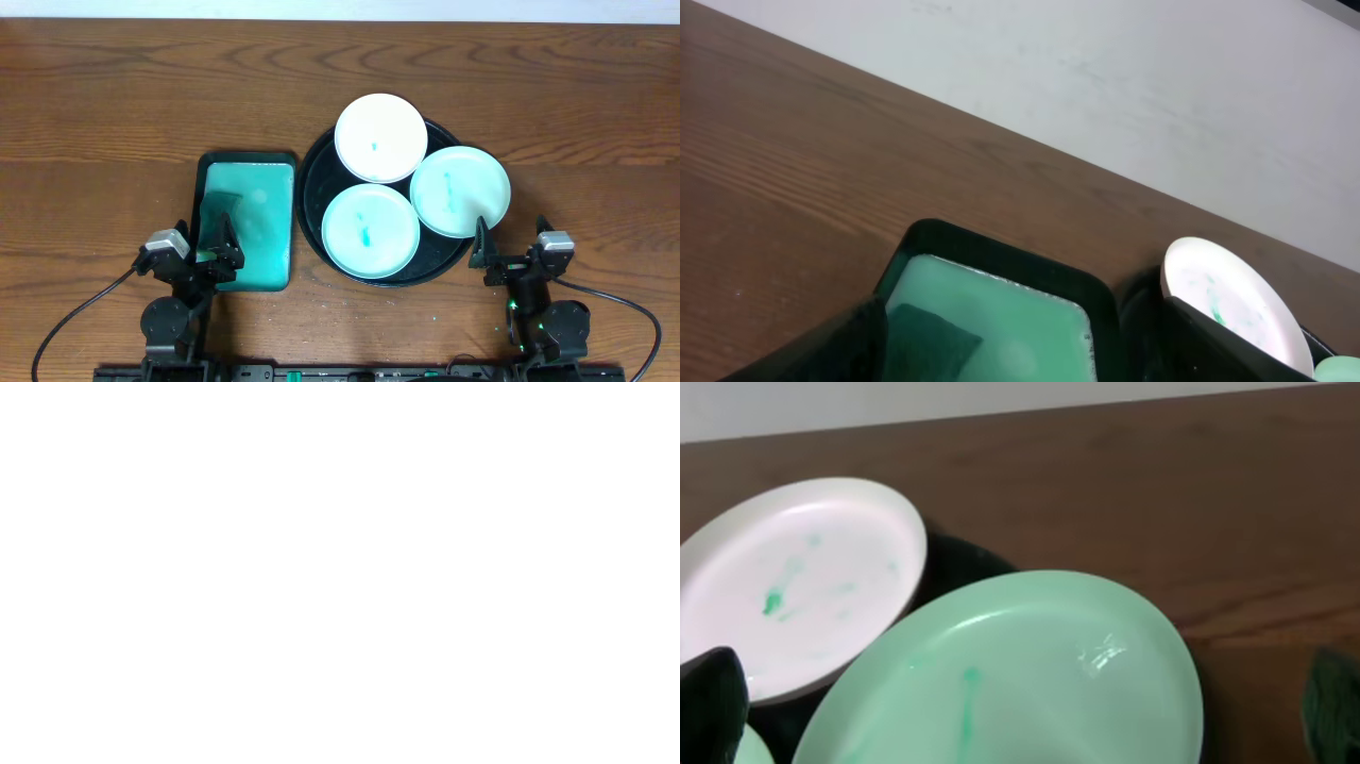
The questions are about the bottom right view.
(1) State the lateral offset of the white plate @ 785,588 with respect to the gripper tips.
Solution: 15.2 cm to the left
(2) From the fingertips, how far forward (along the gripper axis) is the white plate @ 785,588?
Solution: around 23.8 cm
